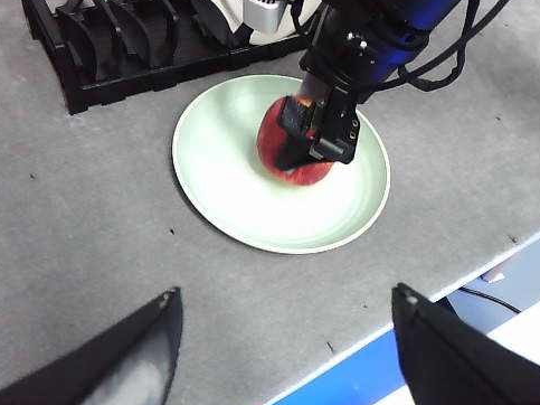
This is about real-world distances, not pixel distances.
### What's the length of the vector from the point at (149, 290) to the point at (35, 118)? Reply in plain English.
Best guess: 19.7 cm.

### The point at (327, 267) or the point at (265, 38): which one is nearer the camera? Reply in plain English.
Closer: the point at (327, 267)

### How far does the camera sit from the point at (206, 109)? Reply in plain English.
Roughly 48.0 cm from the viewpoint.

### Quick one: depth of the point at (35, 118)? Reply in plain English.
Close to 46.5 cm.

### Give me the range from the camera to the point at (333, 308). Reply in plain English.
It's roughly 41.5 cm from the lens.

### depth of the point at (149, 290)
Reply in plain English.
Roughly 39.7 cm.

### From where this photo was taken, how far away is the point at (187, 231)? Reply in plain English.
Roughly 43.0 cm.

